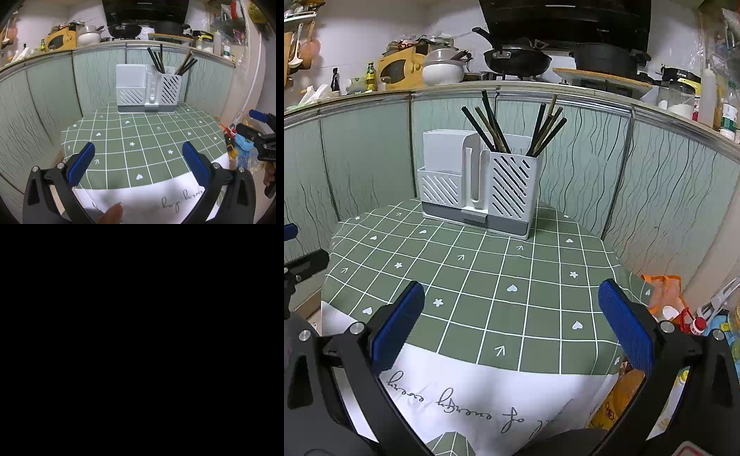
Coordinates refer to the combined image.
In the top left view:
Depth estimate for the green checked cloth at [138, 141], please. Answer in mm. Roughly 296 millimeters
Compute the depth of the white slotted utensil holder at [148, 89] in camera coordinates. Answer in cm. Roughly 37.3 centimeters
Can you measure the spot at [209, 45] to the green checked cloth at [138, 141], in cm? Roughly 86.0 centimeters
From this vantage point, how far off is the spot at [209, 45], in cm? Roughly 55.2 centimeters
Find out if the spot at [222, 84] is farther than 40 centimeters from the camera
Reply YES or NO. YES
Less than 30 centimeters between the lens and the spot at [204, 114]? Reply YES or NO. NO
